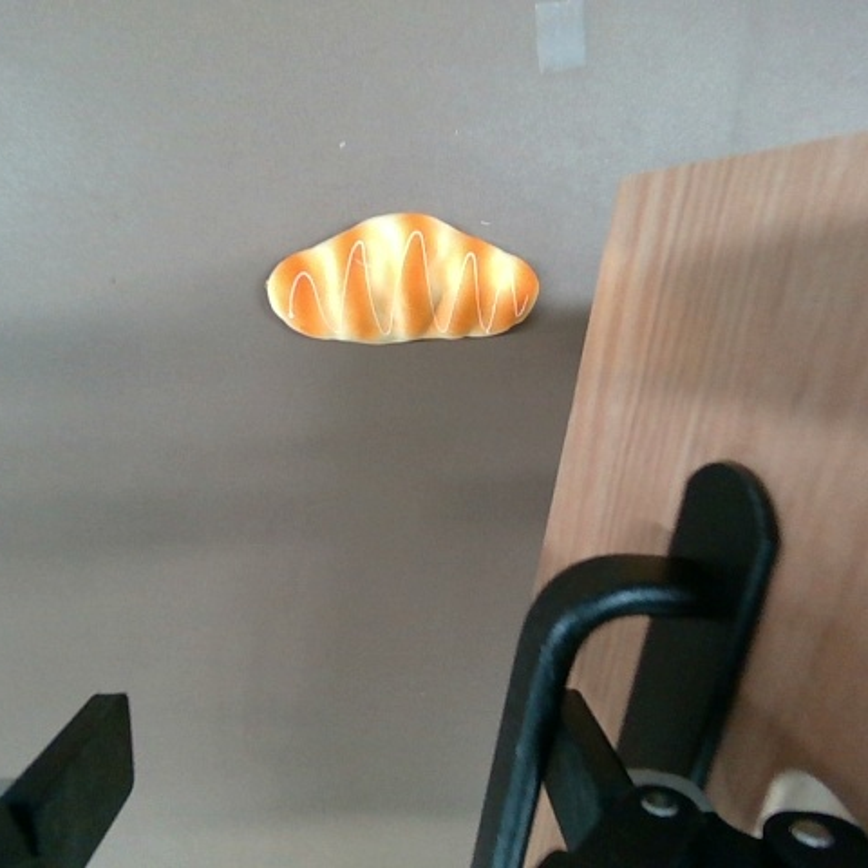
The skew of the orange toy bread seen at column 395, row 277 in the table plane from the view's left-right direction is 1 degree.
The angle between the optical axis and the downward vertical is 17 degrees.
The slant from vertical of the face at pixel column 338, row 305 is 77 degrees.
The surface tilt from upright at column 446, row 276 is 78 degrees.
